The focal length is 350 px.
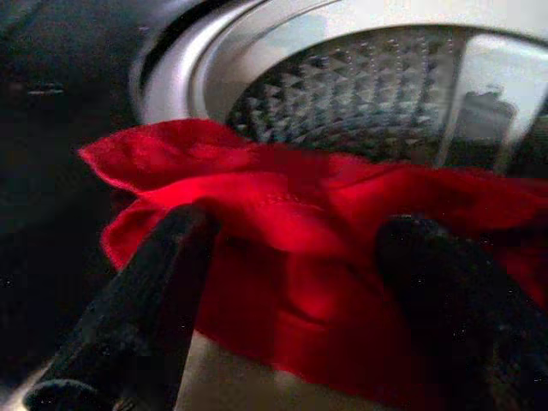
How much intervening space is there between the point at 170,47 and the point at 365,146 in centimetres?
34.5

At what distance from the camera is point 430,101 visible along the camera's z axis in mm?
490

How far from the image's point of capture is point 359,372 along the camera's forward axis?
82 mm

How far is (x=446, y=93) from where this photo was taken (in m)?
0.469

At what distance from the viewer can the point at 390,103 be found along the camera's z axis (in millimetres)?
509

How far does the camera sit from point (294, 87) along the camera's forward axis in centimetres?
46.9

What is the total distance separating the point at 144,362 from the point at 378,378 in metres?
0.053

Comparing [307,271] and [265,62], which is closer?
[307,271]

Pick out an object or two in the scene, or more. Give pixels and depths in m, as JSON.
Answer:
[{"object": "red cloth", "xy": [300, 223], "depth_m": 0.097}]

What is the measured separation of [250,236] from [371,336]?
0.041 m

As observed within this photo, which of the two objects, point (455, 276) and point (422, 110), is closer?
point (455, 276)

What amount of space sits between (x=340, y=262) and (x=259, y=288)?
24 millimetres

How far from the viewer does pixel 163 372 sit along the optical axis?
6.2 centimetres

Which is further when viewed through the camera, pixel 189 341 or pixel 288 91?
pixel 288 91

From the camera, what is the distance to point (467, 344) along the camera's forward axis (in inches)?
2.49

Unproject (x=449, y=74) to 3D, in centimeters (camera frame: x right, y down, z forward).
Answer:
(22.4, -16.3, 44.3)

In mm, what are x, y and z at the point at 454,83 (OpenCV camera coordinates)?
(238, -156, 459)

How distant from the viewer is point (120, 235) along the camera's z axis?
107 millimetres
